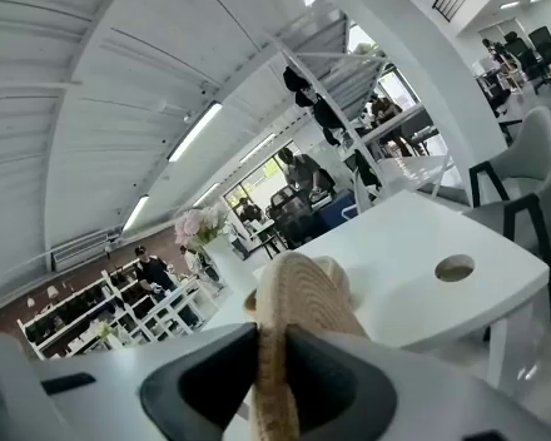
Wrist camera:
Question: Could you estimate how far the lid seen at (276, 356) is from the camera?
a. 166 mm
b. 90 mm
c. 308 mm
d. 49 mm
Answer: b. 90 mm

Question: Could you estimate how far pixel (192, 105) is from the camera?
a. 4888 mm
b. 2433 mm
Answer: b. 2433 mm

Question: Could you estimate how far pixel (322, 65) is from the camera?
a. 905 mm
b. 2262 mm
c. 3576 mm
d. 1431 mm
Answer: d. 1431 mm

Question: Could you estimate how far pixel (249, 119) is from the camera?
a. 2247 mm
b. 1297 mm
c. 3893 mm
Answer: c. 3893 mm

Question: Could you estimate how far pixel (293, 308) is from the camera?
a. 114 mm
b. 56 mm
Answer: a. 114 mm

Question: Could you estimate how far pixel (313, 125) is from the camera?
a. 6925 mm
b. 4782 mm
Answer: b. 4782 mm

